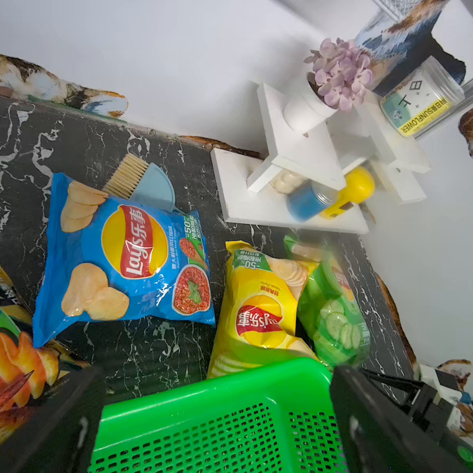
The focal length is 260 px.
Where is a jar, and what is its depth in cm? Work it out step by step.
Location: (429, 92)
Edges: (403, 80), (437, 118)
Size in the image = sqrt((437 - 403)^2 + (118 - 80)^2) = 51 px
Physical size: about 7.9 cm
Depth = focal length * physical size / size in the image = 260 * 7.9 / 51 = 40.3 cm
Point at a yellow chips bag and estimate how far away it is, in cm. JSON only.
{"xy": [256, 340], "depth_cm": 33.8}
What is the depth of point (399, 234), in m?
0.685
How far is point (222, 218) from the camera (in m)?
0.487
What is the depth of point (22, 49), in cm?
35.3
